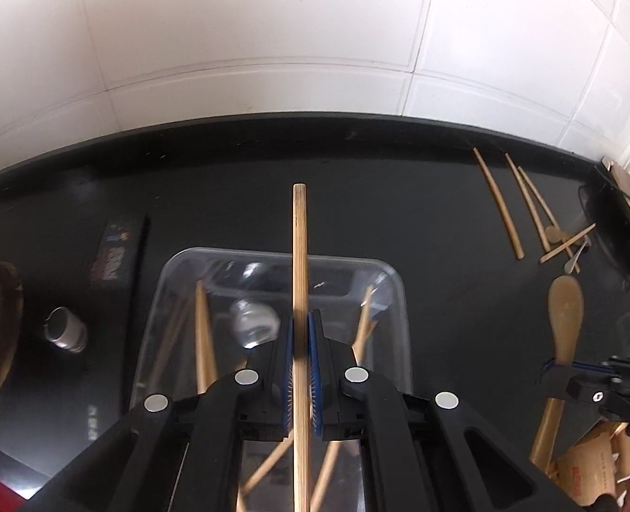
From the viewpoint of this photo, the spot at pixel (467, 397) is 0.234m away.
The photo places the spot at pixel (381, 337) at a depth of 0.256m.
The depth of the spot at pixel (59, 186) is 0.339m.
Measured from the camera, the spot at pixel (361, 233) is 0.332m away.
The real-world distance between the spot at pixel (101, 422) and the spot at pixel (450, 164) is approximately 0.581m.
